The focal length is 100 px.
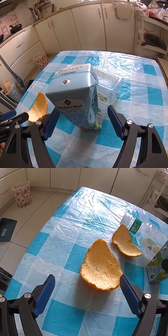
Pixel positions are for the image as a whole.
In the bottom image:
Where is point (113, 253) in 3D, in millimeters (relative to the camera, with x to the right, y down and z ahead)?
(62, 3, 199)

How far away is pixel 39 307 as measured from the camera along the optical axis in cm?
6.6

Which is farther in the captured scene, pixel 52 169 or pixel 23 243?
pixel 52 169

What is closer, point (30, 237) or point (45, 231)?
point (45, 231)

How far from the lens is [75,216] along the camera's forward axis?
236mm

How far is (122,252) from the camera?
191 mm

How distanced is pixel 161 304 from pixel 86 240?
0.174 metres

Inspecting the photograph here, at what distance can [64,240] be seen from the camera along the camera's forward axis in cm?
19.4

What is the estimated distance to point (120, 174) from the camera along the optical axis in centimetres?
68.0

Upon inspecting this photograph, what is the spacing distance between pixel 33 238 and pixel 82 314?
0.706 meters

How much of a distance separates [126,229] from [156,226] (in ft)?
0.276

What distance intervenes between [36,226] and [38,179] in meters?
0.730

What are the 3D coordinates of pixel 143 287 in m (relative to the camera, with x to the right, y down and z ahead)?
(0.122, 0.074, 0.167)

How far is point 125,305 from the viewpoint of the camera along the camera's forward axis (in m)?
0.145

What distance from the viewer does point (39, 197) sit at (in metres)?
0.969

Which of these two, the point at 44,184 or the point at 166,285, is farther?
the point at 44,184

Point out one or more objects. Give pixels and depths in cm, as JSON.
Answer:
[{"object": "smaller peel", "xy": [125, 243], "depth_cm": 21.1}, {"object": "larger peel", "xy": [100, 270], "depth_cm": 17.0}]

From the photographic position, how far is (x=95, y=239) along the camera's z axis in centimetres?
20.9
